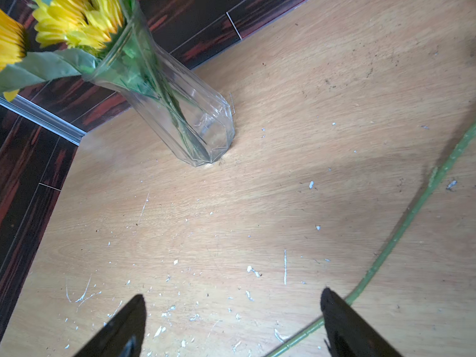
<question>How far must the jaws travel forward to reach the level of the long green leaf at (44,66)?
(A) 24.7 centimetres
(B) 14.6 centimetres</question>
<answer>B</answer>
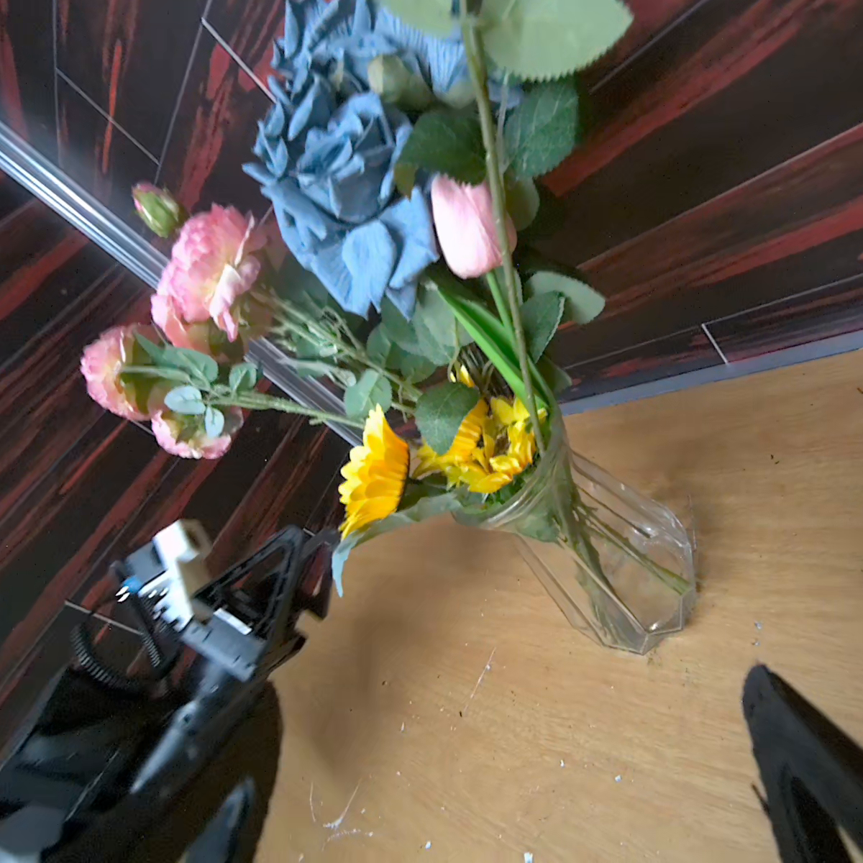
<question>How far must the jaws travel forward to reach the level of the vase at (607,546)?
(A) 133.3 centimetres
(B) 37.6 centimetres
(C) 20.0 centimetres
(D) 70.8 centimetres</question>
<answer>C</answer>
